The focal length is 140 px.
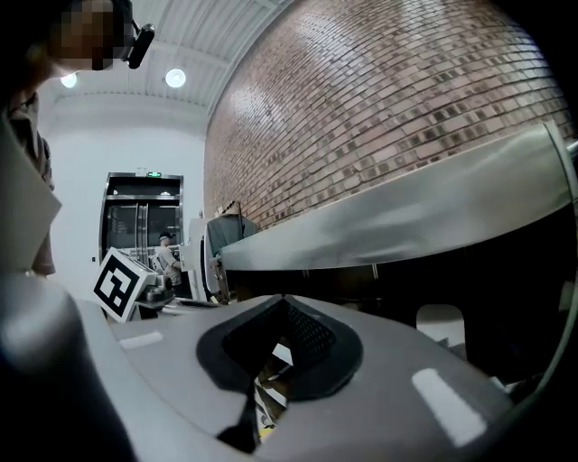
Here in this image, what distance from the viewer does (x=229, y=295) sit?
0.436 m

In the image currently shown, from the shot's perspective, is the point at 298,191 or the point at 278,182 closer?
the point at 298,191

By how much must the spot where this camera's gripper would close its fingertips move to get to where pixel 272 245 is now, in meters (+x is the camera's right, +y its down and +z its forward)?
(-0.019, -0.022, 0.146)

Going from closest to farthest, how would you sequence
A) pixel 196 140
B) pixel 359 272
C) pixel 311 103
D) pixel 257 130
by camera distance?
pixel 359 272
pixel 311 103
pixel 257 130
pixel 196 140

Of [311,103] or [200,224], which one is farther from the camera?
[200,224]

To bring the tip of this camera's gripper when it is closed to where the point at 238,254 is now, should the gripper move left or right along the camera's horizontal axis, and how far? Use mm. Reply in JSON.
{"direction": "left", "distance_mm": 123}

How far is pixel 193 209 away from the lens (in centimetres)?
300.1

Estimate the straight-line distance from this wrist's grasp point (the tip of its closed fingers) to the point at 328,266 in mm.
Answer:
90

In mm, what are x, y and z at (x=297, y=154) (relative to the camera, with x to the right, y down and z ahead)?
(80, -512, 861)

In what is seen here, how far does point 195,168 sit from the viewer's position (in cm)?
318.7

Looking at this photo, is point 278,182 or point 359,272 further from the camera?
point 278,182

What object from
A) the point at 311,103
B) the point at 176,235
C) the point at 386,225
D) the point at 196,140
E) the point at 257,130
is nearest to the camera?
the point at 386,225

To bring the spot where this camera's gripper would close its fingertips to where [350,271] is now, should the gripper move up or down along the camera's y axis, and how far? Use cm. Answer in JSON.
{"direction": "down", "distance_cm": 13.0}

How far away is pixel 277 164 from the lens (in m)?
1.014

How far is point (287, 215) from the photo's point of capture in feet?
3.136

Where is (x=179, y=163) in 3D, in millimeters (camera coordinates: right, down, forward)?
(-2835, -1752, 2870)

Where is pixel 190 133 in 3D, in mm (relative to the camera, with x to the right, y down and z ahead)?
(-2941, -2968, 3146)

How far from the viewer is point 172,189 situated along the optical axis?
2.790 m

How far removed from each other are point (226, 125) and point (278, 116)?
1.683m

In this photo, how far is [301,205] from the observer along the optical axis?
2.824 feet

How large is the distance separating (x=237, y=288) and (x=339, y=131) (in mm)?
911

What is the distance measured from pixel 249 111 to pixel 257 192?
1.164 meters

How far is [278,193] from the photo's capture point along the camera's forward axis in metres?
1.015

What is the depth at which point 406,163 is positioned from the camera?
1.391 ft

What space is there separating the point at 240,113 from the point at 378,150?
2002 millimetres

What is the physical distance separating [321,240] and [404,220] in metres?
0.099

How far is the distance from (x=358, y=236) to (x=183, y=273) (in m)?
3.560
